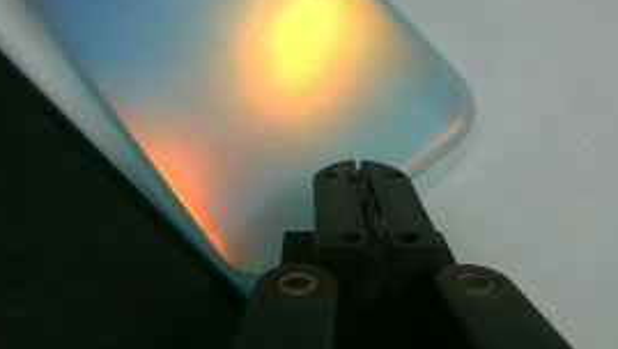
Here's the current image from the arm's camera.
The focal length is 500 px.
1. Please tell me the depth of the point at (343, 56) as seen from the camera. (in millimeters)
approx. 135mm
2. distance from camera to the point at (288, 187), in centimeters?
approx. 12.3cm
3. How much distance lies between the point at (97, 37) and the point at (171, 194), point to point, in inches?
approx. 2.0in
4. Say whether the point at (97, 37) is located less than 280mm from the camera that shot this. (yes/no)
yes
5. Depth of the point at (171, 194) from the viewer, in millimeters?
approx. 122mm
